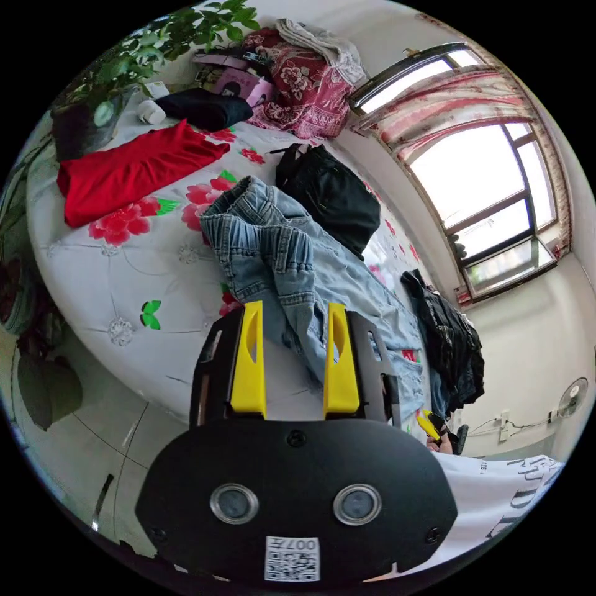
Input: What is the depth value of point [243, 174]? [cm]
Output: 35.2
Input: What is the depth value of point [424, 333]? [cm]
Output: 79.9
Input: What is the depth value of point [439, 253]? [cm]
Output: 163.3
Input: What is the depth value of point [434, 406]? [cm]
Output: 68.9
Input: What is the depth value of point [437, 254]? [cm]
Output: 165.0
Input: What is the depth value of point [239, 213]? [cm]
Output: 24.2
